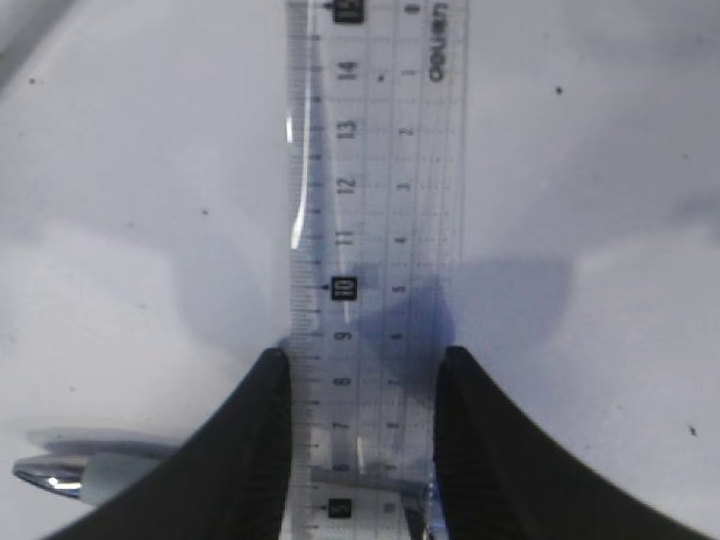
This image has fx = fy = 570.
In camera coordinates, the spot at x=505, y=383 has a depth of 12.6 centimeters.
In this image, the depth of the spot at x=365, y=483 is roughly 12.6 centimeters.
From the viewpoint of this photo, the spot at x=198, y=304 is 11.9 centimeters away.
Measured point to point, the spot at x=15, y=133 and the spot at x=365, y=483 are 9.8 centimeters apart.
The actual distance between the spot at x=450, y=277 and the spot at x=505, y=383 is close to 2.9 centimeters.
The camera is separated from the spot at x=675, y=111 by 10.0 centimeters.
In camera coordinates, the spot at x=433, y=426 has a depth of 12.0 centimeters.
The Euclidean distance from the spot at x=675, y=111 to the spot at x=198, y=304 measures 9.7 centimeters.
